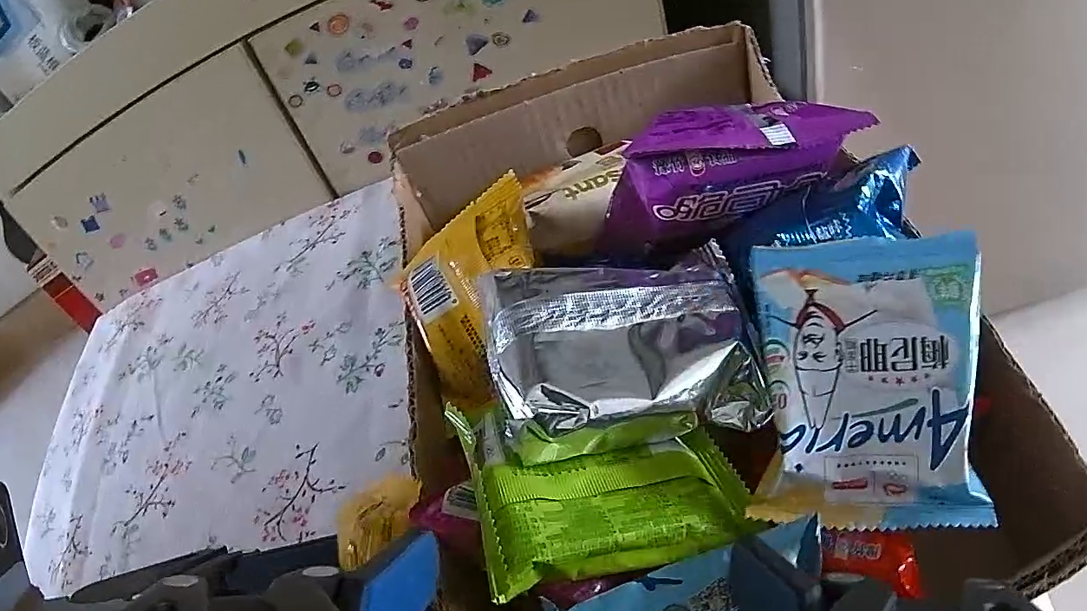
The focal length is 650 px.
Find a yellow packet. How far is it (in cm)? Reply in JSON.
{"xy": [487, 237], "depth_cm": 23.4}
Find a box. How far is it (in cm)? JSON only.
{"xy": [1060, 518], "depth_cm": 14.9}
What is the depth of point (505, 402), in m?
0.184
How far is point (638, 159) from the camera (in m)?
0.208
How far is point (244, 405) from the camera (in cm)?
34.2
